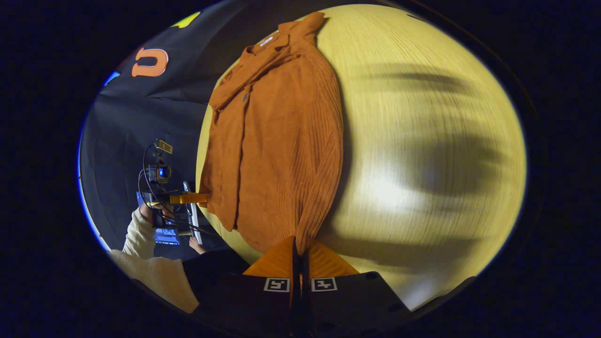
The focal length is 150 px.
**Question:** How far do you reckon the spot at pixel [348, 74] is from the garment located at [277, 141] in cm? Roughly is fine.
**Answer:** 12

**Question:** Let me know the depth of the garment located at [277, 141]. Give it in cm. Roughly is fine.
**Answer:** 17

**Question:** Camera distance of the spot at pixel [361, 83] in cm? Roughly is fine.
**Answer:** 12

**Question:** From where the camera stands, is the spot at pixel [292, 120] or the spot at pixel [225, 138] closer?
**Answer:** spot at pixel [292, 120]

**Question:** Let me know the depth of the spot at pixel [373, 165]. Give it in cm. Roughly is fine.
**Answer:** 11

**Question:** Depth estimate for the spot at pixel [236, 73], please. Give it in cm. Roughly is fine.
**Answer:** 32

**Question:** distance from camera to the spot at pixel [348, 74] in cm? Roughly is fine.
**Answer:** 13

